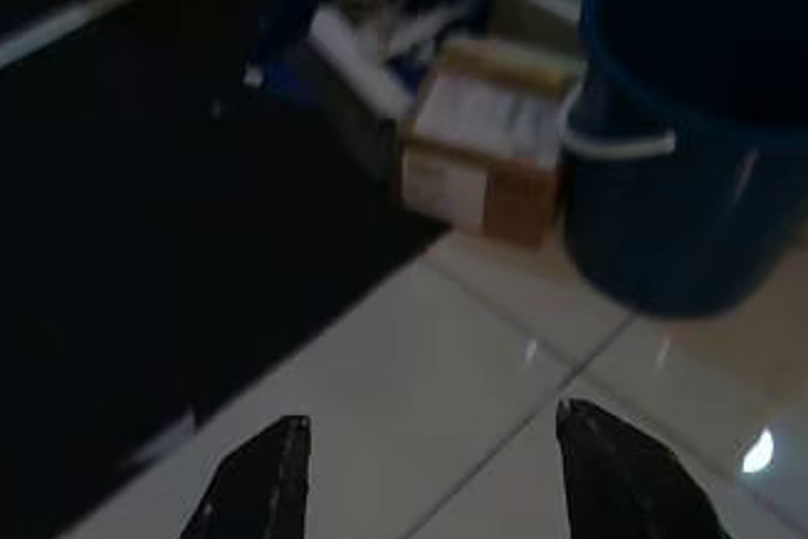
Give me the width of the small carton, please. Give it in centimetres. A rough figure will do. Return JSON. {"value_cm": 15}
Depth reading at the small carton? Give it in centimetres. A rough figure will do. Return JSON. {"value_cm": 96}
